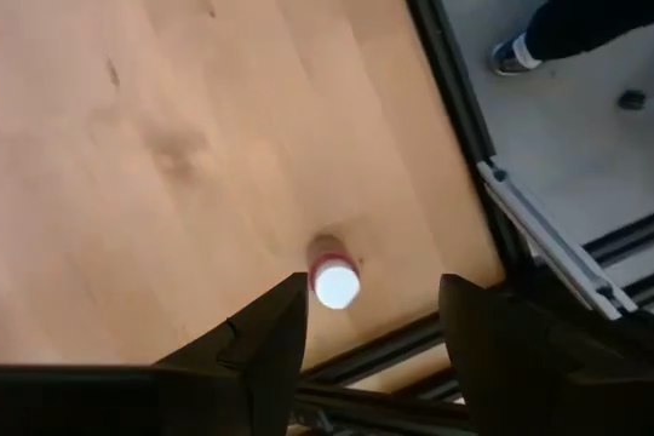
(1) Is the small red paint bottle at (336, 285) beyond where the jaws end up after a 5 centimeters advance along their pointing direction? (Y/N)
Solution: Y.
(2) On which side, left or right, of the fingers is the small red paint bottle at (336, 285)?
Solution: Hmm, left.
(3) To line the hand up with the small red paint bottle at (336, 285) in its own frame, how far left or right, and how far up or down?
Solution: The gripper should go 1.1 centimeters left and 6.1 centimeters down.
